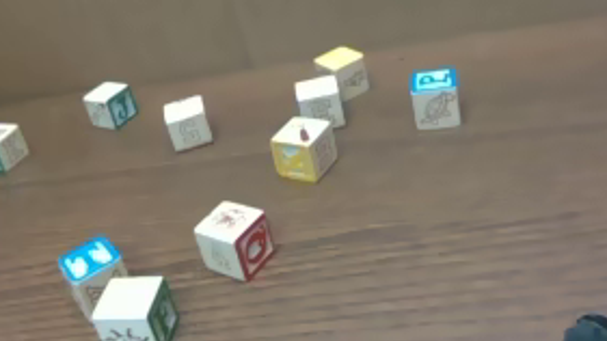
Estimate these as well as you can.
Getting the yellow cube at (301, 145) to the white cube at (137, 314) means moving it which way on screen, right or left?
Left
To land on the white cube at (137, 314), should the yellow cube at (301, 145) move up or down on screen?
Down
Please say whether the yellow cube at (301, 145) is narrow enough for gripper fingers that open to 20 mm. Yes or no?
No
